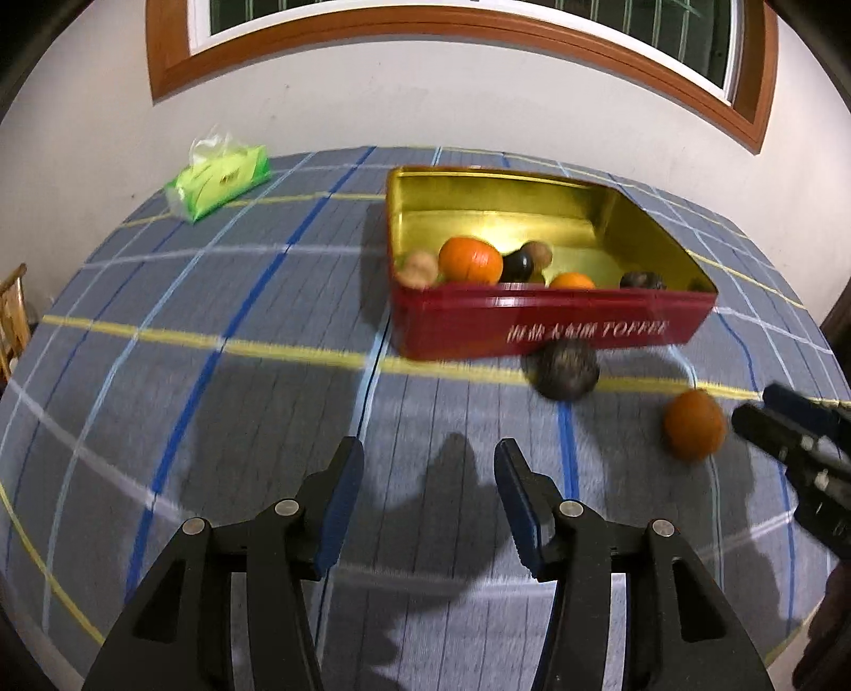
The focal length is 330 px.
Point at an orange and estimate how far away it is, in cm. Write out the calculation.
Pixel: (468, 260)
Endpoints: (438, 257), (502, 262)
Size in pixels = sqrt((502 - 438)**2 + (262 - 257)**2) = 64 px
Physical size ~ 4.1 cm
Distance = focal length * physical size / size in pixels = 330 * 4.1 / 64 = 21.1 cm
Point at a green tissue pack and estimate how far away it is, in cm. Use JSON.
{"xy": [223, 169], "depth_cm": 29.7}
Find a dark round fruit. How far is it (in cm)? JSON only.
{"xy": [562, 370], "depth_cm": 15.8}
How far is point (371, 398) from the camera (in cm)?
16.5
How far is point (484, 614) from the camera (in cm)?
10.2
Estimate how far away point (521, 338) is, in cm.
17.2
